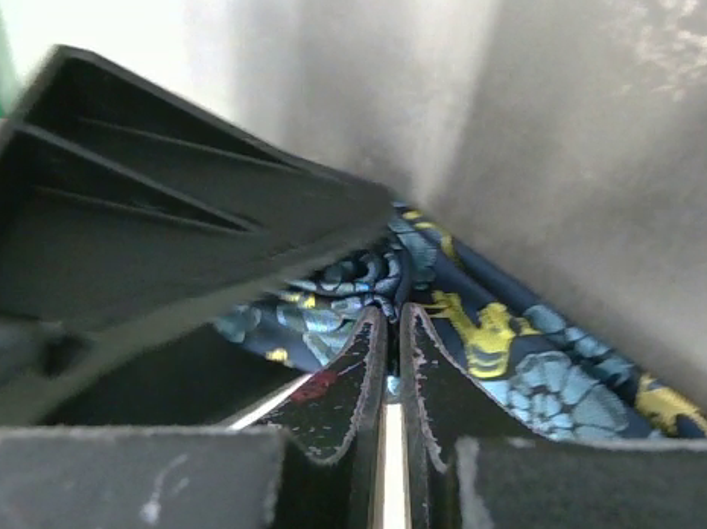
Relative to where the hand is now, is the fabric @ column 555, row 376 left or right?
Going by the photo, right.
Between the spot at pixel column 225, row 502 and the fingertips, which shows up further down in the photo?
The spot at pixel column 225, row 502 is further down in the photo.
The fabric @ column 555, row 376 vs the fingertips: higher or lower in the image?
In the image, the fabric @ column 555, row 376 appears lower than the fingertips.
